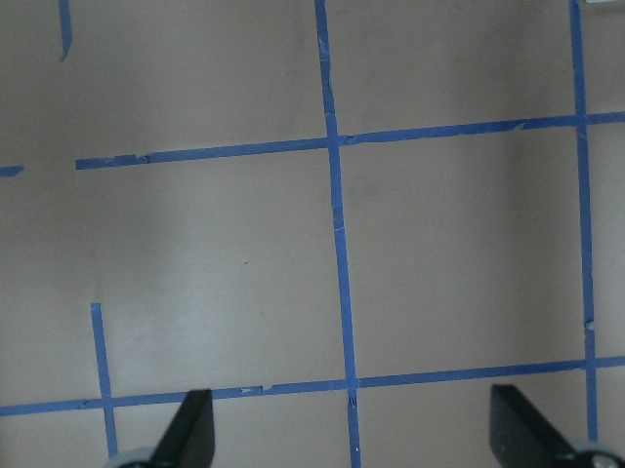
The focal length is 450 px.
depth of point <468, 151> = 43.5 centimetres
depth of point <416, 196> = 43.9 centimetres
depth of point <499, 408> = 13.6 centimetres
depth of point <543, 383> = 45.2 centimetres
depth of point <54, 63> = 43.3 centimetres
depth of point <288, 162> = 43.8 centimetres
